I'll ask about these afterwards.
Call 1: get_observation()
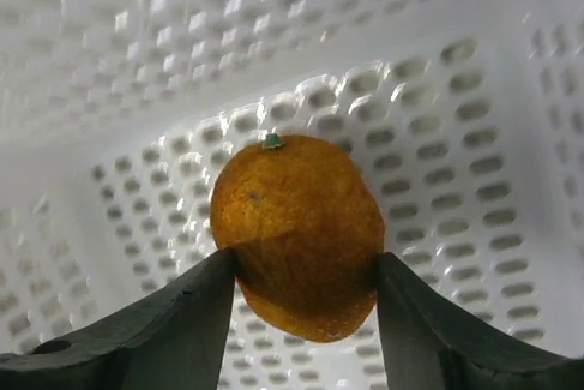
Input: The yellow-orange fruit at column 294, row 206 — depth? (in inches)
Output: 5.1
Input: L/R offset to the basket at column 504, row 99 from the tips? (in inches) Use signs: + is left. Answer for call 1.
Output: -2.5
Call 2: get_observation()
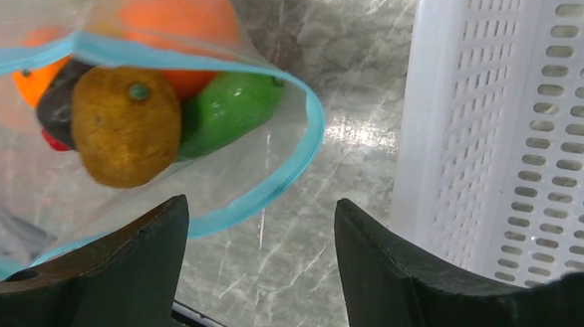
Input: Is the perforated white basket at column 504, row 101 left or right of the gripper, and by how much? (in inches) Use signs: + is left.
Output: -4.9
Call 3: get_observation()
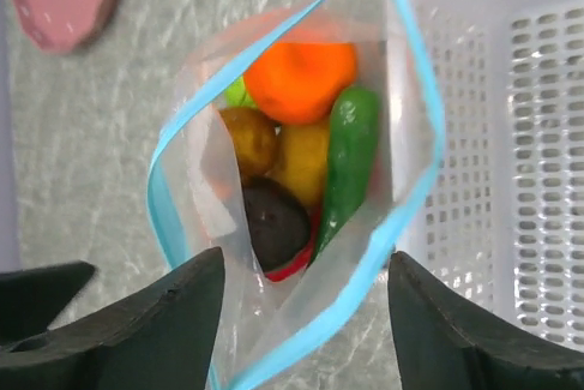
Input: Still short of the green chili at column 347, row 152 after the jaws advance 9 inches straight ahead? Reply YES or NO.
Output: NO.
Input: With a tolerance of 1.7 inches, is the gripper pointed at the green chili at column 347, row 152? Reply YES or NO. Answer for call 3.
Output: NO.
